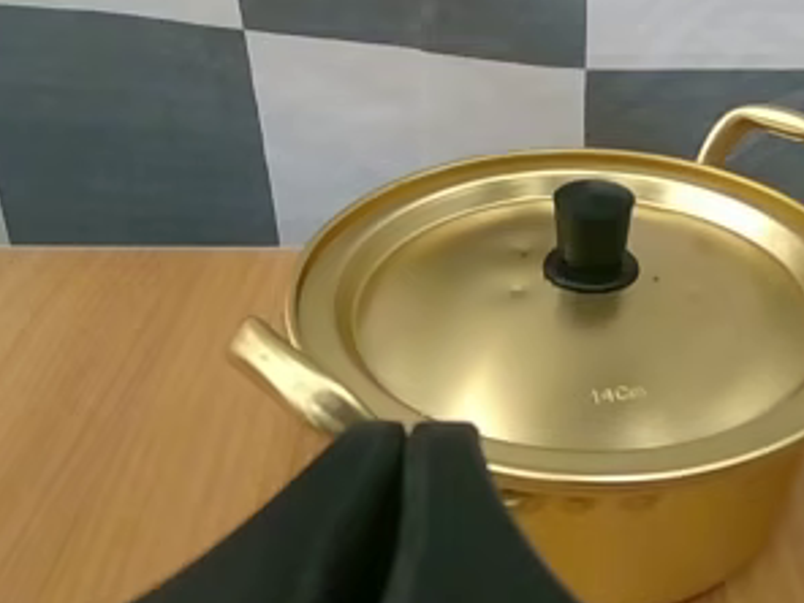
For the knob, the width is 0.8 inches.
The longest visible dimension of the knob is 1.2 inches.
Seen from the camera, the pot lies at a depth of 9.3 inches.
